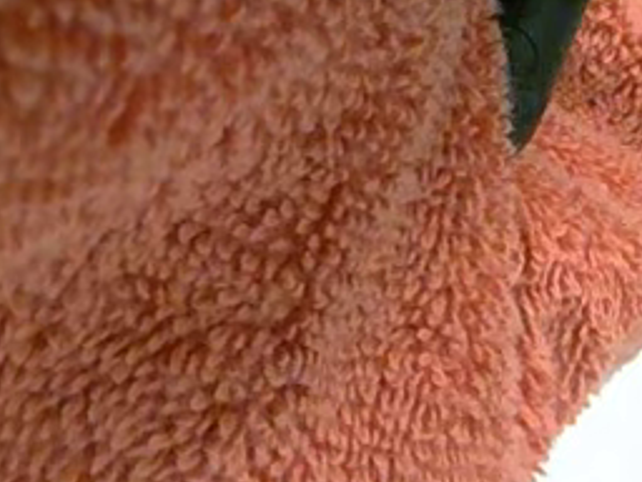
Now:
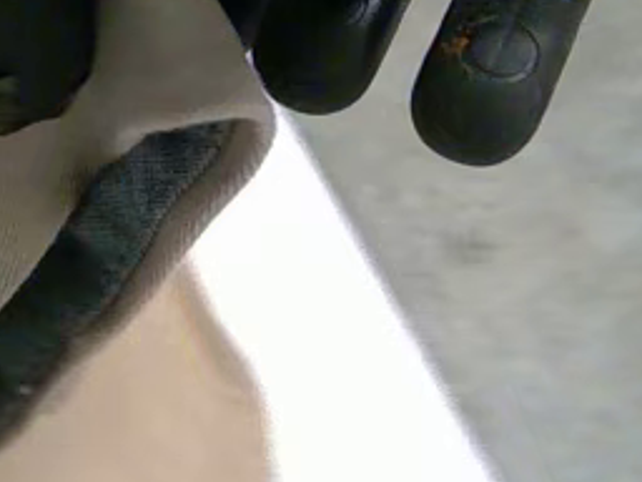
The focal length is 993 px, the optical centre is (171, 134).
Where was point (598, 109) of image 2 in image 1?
out of view
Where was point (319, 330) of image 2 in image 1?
out of view
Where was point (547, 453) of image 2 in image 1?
out of view
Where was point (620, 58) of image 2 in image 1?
out of view
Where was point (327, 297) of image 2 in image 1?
out of view
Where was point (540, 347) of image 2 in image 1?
out of view
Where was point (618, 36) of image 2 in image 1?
out of view
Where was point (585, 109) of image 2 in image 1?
out of view
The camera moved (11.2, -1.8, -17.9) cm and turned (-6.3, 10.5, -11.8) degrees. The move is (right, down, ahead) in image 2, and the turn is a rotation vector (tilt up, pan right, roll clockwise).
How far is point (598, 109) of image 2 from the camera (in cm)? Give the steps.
Match in image 1: out of view, so can't triangulate
Depth by eye ≈ 68.1 cm
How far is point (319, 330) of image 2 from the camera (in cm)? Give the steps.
Match in image 1: out of view, so can't triangulate
Depth by eye ≈ 61.6 cm
